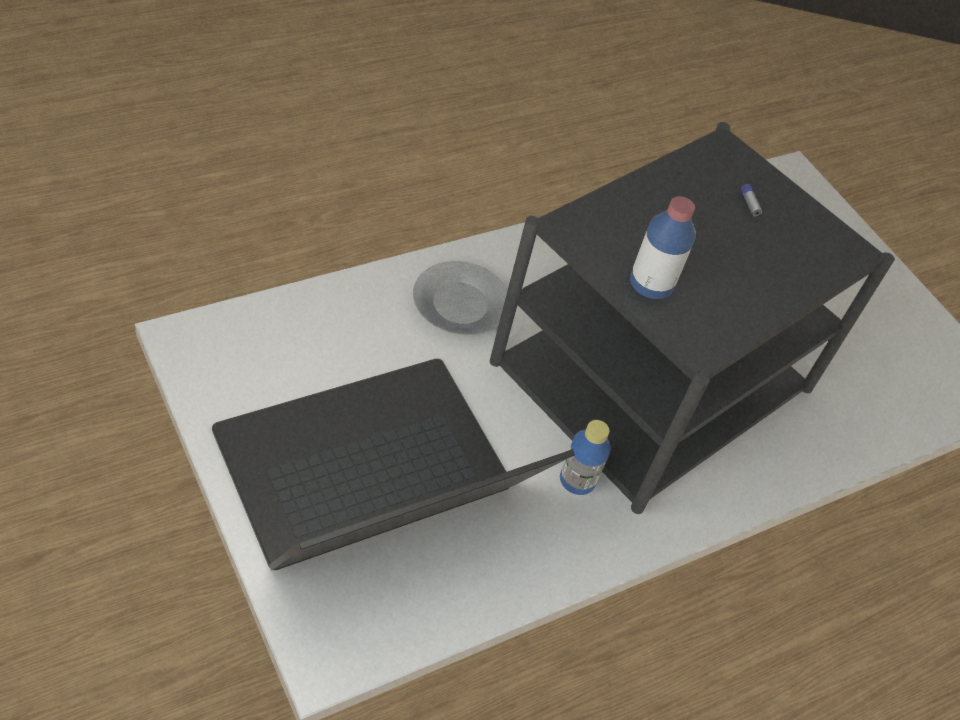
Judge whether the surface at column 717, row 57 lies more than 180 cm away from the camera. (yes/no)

Yes

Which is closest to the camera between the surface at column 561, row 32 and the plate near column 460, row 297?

plate near column 460, row 297

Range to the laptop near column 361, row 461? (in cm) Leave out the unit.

156

